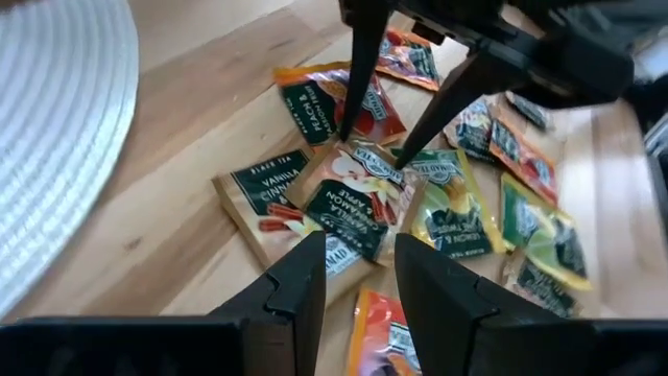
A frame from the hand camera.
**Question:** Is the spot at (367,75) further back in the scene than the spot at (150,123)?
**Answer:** yes

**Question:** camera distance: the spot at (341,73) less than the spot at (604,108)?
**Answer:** yes

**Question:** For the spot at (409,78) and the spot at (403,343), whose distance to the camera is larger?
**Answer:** the spot at (409,78)

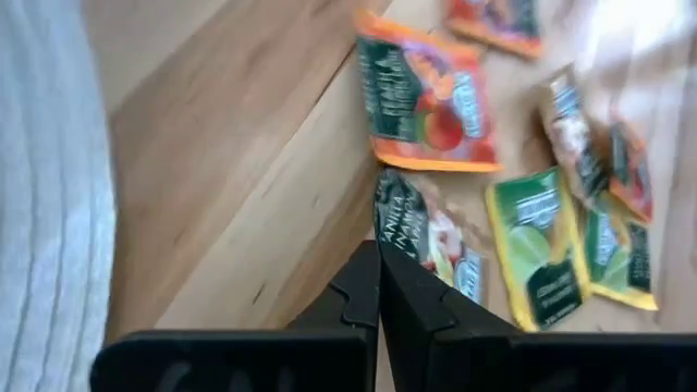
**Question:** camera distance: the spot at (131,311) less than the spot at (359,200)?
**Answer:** yes

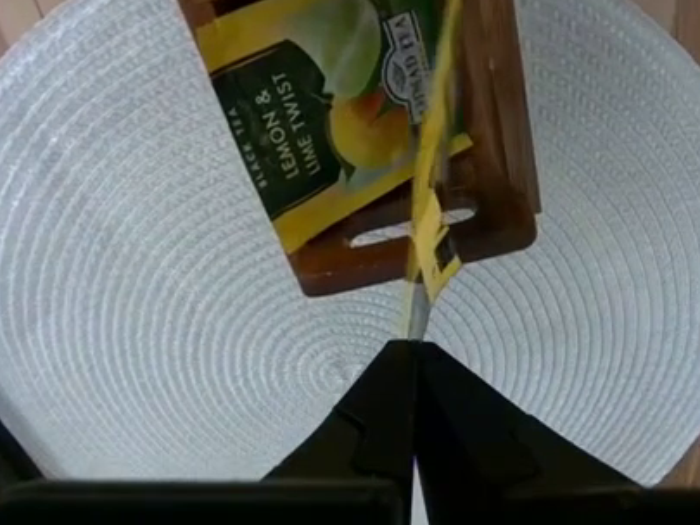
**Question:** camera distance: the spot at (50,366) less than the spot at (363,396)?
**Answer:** no

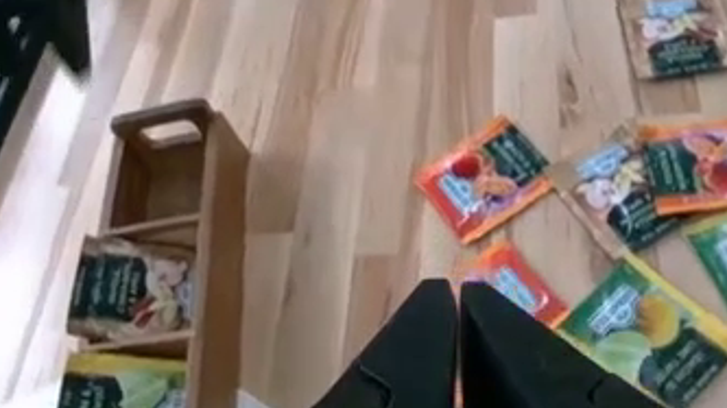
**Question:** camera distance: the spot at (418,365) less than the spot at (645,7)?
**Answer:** yes

